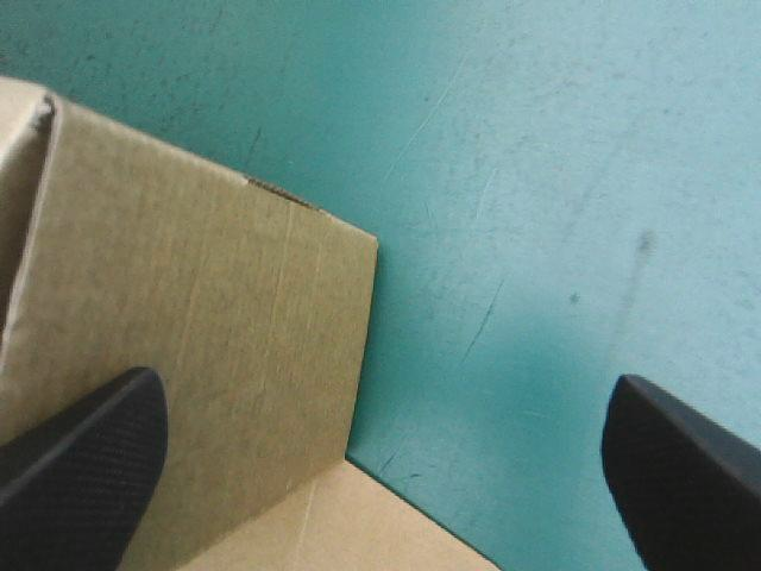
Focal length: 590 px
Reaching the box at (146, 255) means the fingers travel 48 millimetres left, 32 millimetres up and 8 millimetres forward.
